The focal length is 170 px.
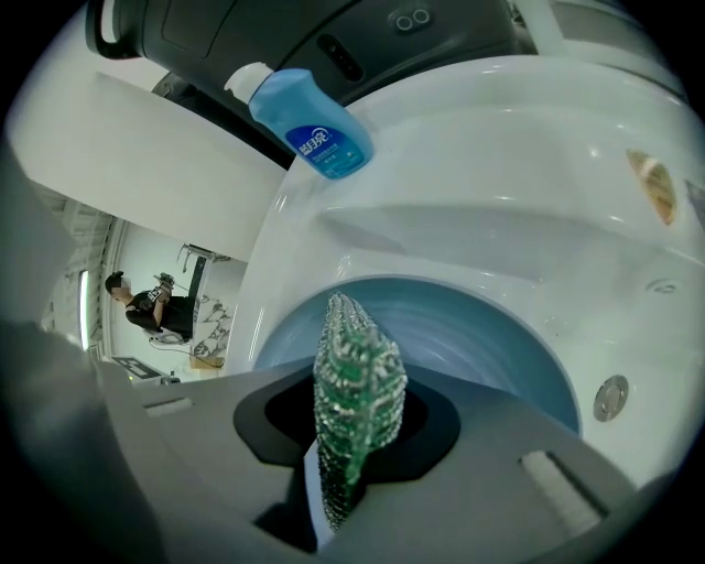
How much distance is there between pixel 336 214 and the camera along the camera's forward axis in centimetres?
14.0

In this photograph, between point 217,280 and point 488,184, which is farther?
point 217,280

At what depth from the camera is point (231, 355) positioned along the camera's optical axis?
0.163 meters

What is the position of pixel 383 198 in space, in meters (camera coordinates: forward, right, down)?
(0.106, 0.021, -0.052)

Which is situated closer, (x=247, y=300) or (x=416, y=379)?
(x=416, y=379)

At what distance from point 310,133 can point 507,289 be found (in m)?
0.177

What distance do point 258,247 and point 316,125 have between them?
13.9 cm

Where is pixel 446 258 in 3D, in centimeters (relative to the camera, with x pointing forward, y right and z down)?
(11.8, 7.2, -1.3)

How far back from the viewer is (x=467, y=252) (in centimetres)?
10.1

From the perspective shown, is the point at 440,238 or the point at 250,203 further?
the point at 250,203

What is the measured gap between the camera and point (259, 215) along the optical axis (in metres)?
0.332

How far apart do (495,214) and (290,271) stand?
6.23 inches

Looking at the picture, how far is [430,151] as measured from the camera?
0.084 m

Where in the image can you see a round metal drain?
(608, 400)

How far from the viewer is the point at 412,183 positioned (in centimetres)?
9.2

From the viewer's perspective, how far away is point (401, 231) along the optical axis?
0.399 ft

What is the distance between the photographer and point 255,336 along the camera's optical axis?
0.154 m

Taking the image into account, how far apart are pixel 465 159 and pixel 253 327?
0.731 feet

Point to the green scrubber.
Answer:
(353, 387)
